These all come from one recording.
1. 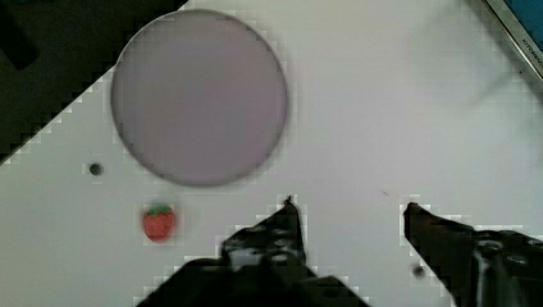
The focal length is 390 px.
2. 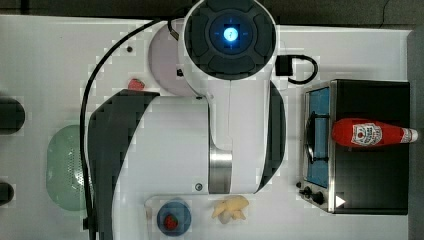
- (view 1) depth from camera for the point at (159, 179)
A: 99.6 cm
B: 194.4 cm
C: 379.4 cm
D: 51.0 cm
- D
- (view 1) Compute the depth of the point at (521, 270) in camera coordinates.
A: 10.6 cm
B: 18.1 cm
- A
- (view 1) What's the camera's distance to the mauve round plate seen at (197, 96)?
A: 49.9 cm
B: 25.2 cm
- A
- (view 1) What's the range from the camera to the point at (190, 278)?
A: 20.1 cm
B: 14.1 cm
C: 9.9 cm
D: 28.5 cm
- C
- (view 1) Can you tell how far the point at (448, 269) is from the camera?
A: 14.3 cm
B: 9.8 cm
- A
